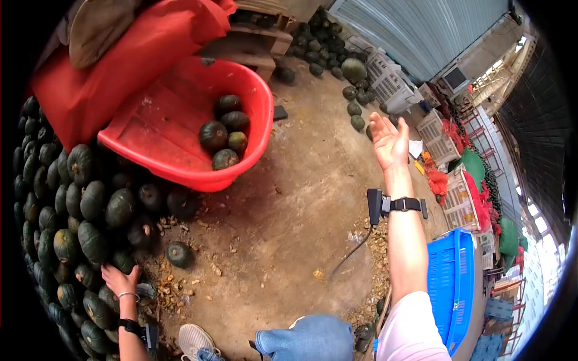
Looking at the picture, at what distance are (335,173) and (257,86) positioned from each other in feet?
1.699

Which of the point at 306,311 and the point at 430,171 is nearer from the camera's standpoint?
the point at 306,311

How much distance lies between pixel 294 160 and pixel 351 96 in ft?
2.478

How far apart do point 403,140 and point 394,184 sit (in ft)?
0.315

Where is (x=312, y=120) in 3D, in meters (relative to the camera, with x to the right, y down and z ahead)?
(0.087, -0.295, 0.946)

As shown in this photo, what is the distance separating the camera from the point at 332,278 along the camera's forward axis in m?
0.628

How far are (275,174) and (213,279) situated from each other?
17.46 inches

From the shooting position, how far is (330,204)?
0.778m

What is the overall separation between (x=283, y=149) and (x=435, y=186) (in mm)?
1484

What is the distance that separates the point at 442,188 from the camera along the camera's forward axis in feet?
4.346

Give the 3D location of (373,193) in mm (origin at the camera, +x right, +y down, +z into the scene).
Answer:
(146, 31, 329)

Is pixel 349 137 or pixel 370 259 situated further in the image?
pixel 349 137

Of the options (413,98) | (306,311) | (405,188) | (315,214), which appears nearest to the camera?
(405,188)

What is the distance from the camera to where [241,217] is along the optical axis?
0.585m

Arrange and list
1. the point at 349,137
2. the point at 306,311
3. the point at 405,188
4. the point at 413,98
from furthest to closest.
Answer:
the point at 413,98
the point at 349,137
the point at 306,311
the point at 405,188

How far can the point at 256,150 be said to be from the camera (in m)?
0.437

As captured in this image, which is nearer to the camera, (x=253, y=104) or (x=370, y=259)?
(x=253, y=104)

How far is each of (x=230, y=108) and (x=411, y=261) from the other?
0.671 meters

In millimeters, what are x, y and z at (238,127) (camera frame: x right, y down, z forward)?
(-201, -169, 604)

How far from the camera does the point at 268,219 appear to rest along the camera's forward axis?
625mm

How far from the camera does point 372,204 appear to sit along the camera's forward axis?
32.8 centimetres

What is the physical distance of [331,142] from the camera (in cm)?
94.3

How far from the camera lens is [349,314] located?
0.581 meters
